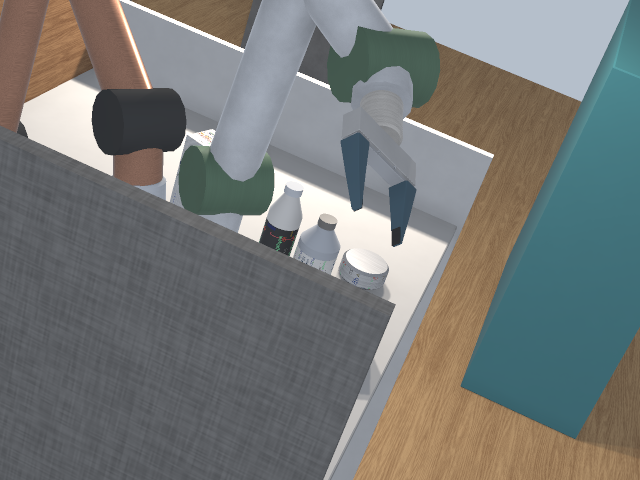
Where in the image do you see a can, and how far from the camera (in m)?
[363, 269], 1.745 m

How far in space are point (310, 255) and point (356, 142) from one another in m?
0.462

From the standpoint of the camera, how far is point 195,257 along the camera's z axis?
0.838m

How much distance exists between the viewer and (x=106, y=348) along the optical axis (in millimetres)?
910

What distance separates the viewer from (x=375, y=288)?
5.775 ft

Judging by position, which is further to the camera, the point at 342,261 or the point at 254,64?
the point at 342,261

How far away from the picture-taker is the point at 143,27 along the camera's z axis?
83.03 inches

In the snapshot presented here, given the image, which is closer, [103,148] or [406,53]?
[103,148]

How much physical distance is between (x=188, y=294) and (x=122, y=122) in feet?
1.131

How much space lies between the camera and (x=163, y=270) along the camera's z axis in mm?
854

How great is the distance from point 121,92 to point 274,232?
1.796ft

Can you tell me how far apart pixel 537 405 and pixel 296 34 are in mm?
1969

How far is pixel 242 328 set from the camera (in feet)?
2.796

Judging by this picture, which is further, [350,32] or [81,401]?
[350,32]

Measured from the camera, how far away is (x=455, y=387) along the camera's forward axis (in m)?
3.072

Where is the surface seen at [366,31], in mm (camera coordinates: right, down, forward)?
(59, -265, 1286)

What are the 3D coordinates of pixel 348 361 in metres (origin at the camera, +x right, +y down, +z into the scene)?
(0.023, 0.100, 0.832)

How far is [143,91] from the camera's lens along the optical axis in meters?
1.165
